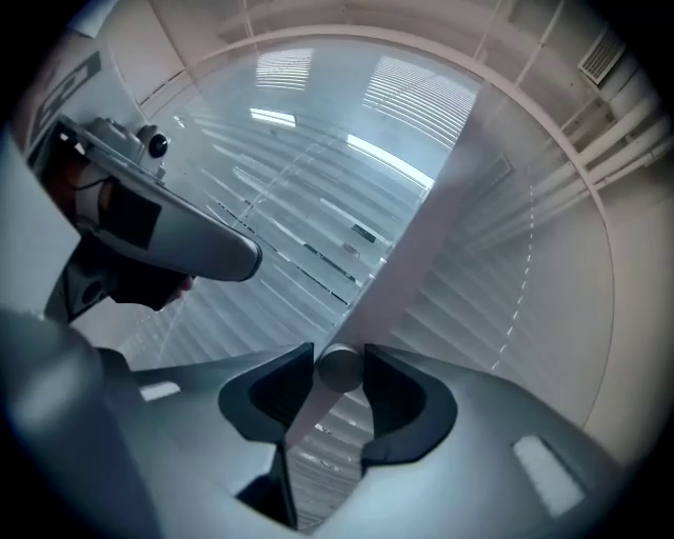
Prompt: The tilt wand at (340,374) — depth?
Response: about 7.3 centimeters

Prompt: Where along the depth axis is the spot at (326,193), counting from the camera?
Response: about 17.4 centimeters

Prompt: Where along the depth axis is the spot at (242,259), counting from the camera?
Response: about 8.0 centimeters

Prompt: From where this photo was taken, how far away is the spot at (244,336)?
Response: about 14.1 centimeters

Prompt: The spot at (223,317) — depth?
Response: about 14.3 centimeters

